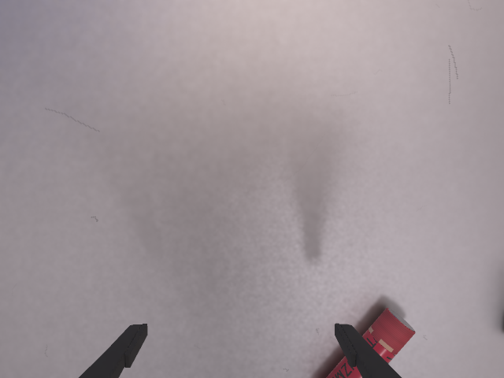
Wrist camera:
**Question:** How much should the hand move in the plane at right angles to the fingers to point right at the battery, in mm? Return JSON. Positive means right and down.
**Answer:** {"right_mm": 57, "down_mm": 16}

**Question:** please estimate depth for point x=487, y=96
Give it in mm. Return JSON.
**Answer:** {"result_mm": 154}

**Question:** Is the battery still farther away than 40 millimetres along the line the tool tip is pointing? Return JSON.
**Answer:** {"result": false}

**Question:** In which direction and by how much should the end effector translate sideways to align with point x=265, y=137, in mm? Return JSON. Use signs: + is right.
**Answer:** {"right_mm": 10}

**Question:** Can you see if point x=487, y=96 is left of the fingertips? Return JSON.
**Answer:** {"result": false}

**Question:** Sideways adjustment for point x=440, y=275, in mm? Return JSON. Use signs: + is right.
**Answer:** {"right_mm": 86}

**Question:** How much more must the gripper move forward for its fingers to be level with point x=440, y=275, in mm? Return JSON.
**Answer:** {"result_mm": 34}

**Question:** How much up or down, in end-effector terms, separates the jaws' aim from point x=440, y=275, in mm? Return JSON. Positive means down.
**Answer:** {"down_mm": -7}

